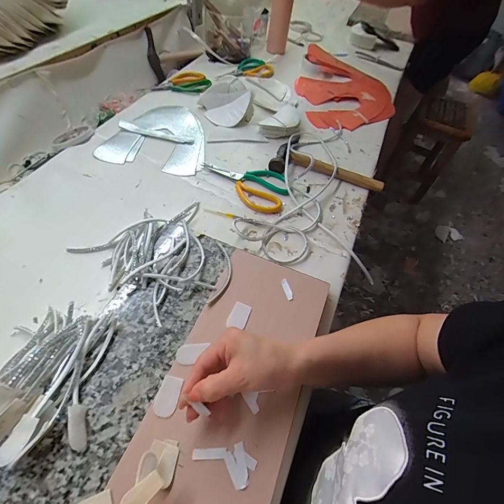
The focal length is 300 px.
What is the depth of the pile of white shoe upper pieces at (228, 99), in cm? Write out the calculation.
Edge pixels: (197, 103), (253, 103)
True size ≈ 13.2 cm
Apparent size = 253 - 197 = 56 px
Depth = focal length * true size / apparent size = 300 * 13.2 / 56 = 70.7 cm
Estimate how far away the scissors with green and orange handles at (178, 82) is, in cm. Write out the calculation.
Edge pixels: (151, 89), (211, 83)
True size ≈ 15.6 cm
Apparent size = sqrt((211 - 151)^2 + (89 - 83)^2) = 60 px
Depth = focal length * true size / apparent size = 300 * 15.6 / 60 = 78.0 cm
